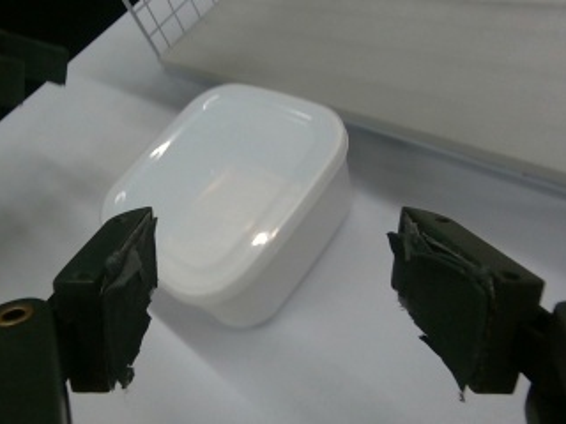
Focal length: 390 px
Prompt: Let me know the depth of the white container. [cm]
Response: approximately 20.0 centimetres

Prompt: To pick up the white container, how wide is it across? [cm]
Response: approximately 12.3 centimetres

